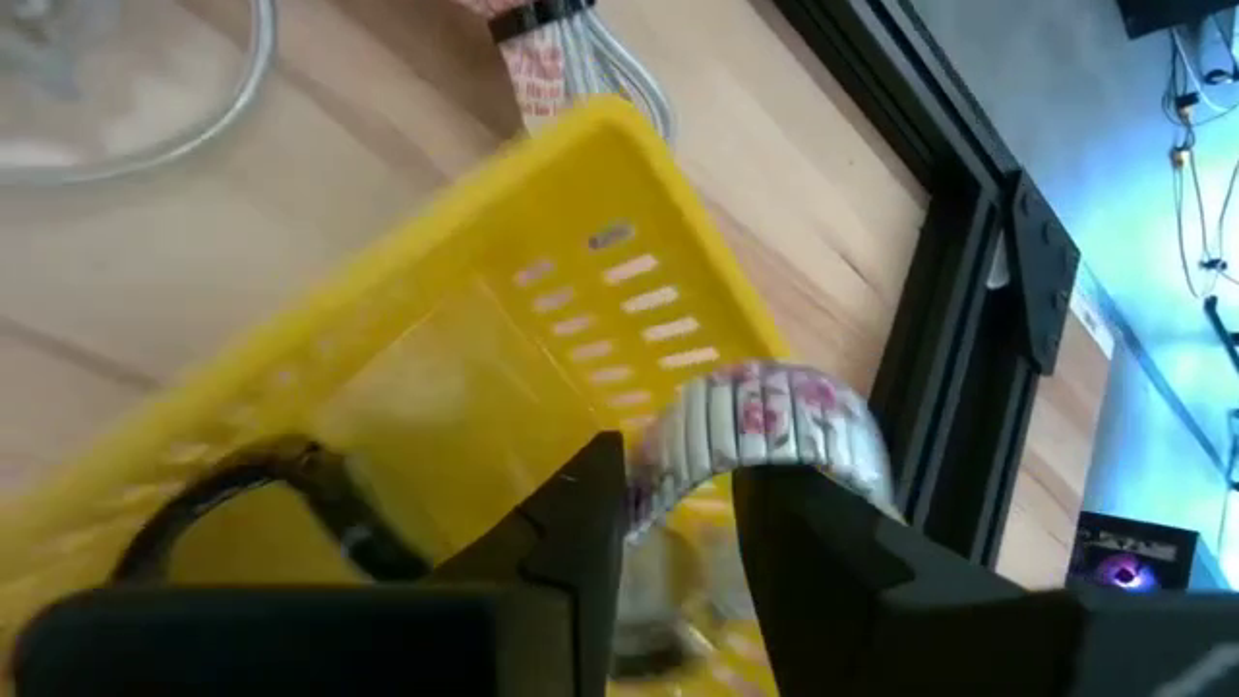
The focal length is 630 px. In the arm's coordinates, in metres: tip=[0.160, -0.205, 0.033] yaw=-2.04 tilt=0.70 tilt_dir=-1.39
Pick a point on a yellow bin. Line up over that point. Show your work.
Yellow bin: at (510, 332)
Spot straight below the gripper: (544, 434)
Gap right in the picture: about -0.010 m
Gap up in the picture: about 0.024 m
Picture right, in the arm's axes = (cos(yaw), sin(yaw)) = (cos(-2.04), sin(-2.04)) = (-0.452, -0.892)
Picture up, in the arm's axes = (-sin(yaw), cos(yaw)) = (0.892, -0.452)
Move = gap right * picture right + gap up * picture up = -0.010 * (-0.452, -0.892) + 0.024 * (0.892, -0.452) = (0.026, -0.002) m
Target = tip + move = (0.160, -0.205) + (0.026, -0.002) = (0.186, -0.207) m
Length of the move = sqrt(0.026^2 + (-0.002)^2) = 0.026 m
Lined up already (within 0.02 m)? 0.026 >= 0.02, so no
